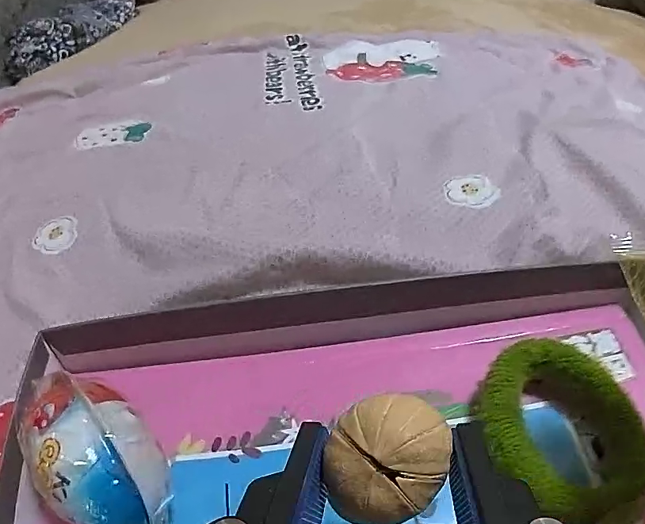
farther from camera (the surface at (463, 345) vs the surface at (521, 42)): The surface at (521, 42).
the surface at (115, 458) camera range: 145 millimeters.
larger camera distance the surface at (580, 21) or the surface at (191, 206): The surface at (580, 21).
